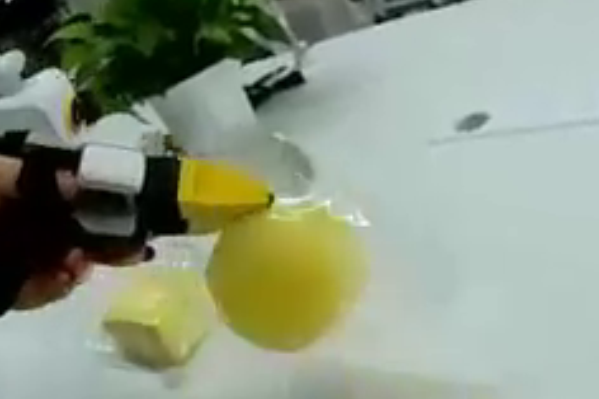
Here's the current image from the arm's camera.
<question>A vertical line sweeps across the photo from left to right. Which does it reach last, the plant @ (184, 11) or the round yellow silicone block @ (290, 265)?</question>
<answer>the round yellow silicone block</answer>
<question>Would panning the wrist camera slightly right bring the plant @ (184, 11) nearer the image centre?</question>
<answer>no</answer>
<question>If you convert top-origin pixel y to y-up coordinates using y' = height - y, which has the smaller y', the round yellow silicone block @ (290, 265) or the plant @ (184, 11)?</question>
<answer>the round yellow silicone block</answer>
